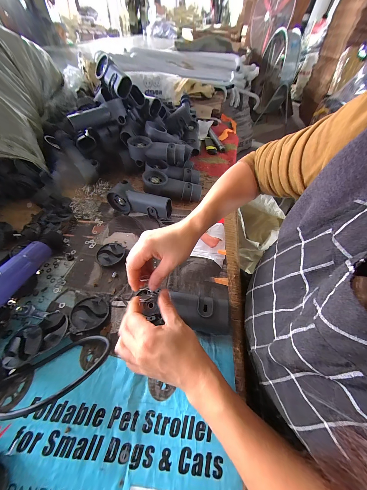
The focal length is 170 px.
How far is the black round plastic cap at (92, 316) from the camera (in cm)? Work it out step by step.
Edges: (70, 313), (110, 313)
True size ≈ 6.8 cm
Size in the image = 110 - 70 = 40 px
Depth = focal length * true size / size in the image = 170 * 6.8 / 40 = 28.9 cm
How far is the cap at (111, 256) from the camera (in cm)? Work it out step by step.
Edges: (96, 255), (126, 255)
True size ≈ 6.4 cm
Size in the image = 126 - 96 = 30 px
Depth = focal length * true size / size in the image = 170 * 6.4 / 30 = 36.3 cm
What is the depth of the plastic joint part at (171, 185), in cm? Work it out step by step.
Edges: (142, 178), (201, 195)
True size ≈ 17.1 cm
Size in the image = sqrt((201 - 142)^2 + (195 - 178)^2) = 61 px
Depth = focal length * true size / size in the image = 170 * 17.1 / 61 = 47.7 cm
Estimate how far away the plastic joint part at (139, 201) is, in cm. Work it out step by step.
Edges: (108, 191), (170, 216)
True size ≈ 16.7 cm
Size in the image = sqrt((170 - 108)^2 + (216 - 191)^2) = 67 px
Depth = focal length * true size / size in the image = 170 * 16.7 / 67 = 42.4 cm
